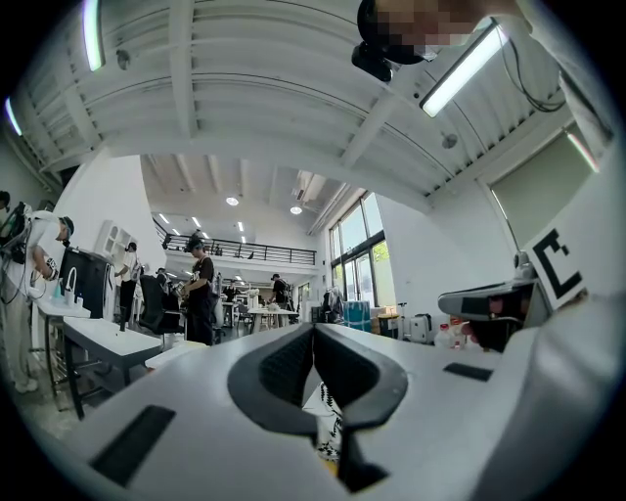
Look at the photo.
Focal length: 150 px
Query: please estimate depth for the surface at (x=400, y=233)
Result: 314.6 cm
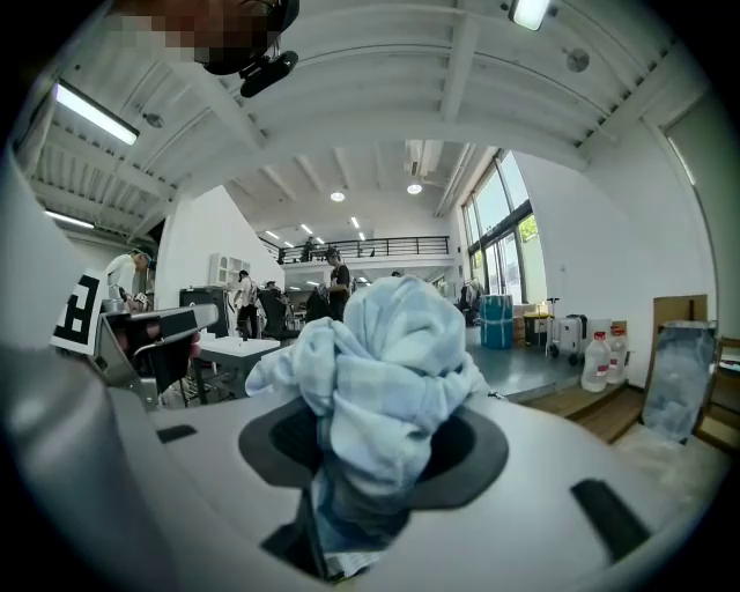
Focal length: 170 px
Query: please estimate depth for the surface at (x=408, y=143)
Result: 405.5 cm
